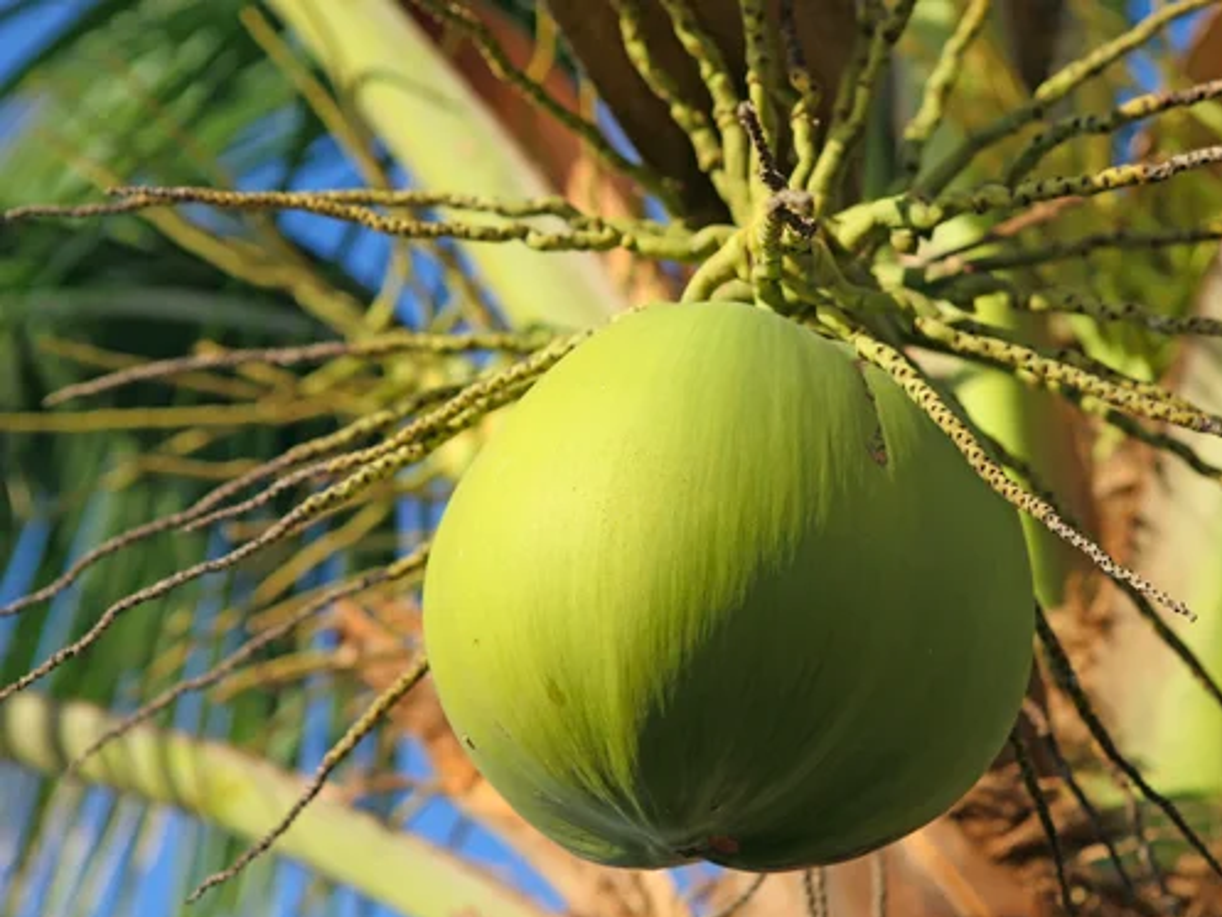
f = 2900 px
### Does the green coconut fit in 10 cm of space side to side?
no

